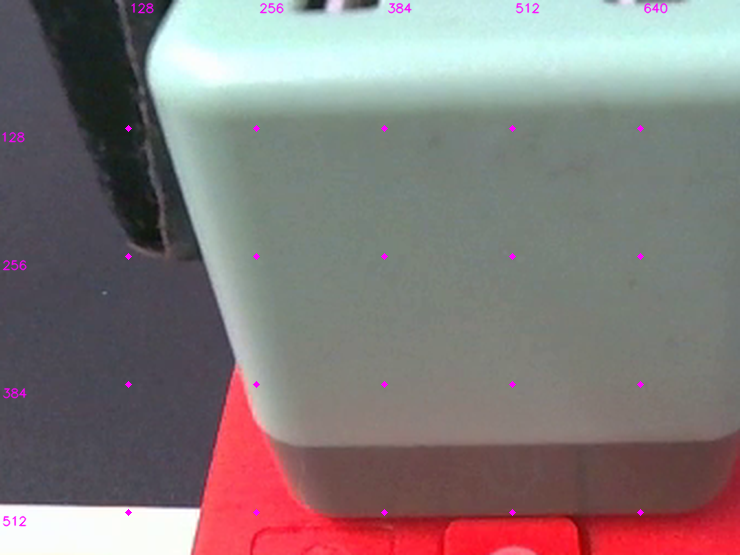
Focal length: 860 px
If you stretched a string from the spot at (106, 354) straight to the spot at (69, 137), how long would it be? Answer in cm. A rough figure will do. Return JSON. {"value_cm": 11}
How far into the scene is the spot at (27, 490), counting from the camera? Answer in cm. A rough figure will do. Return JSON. {"value_cm": 20}
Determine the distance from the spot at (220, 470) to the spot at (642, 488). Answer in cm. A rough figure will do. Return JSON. {"value_cm": 4}
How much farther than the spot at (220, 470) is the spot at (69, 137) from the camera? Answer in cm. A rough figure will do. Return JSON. {"value_cm": 22}
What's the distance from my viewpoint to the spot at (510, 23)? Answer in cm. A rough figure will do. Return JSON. {"value_cm": 5}
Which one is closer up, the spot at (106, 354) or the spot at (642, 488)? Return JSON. {"value": "spot at (642, 488)"}
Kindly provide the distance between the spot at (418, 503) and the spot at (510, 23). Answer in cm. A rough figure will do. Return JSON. {"value_cm": 4}
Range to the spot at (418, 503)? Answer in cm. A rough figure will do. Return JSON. {"value_cm": 7}
